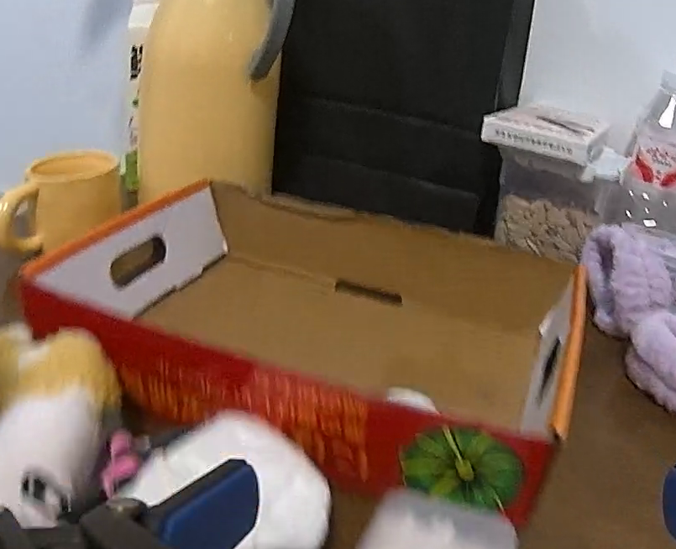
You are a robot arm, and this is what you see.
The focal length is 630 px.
Input: Depth comparison between the point at (20, 89) and the point at (206, 243): which is farther?
Output: The point at (20, 89).
Input: From this vantage point, how far off is the point at (511, 89)? A rough figure will do.
Output: 610 millimeters.
Input: Tell me how far it is between the point at (222, 179) and the point at (511, 89). A rough figure will do.
Output: 304 millimeters.
Input: camera to the point at (652, 472) distance pls
A rough figure will do.
Output: 338 millimeters.
Input: Which lies at the greater depth: the point at (222, 179) or the point at (263, 467)?
Output: The point at (222, 179).
Input: Report the depth value at the point at (11, 12). A rough figure will do.
Output: 995 millimeters.
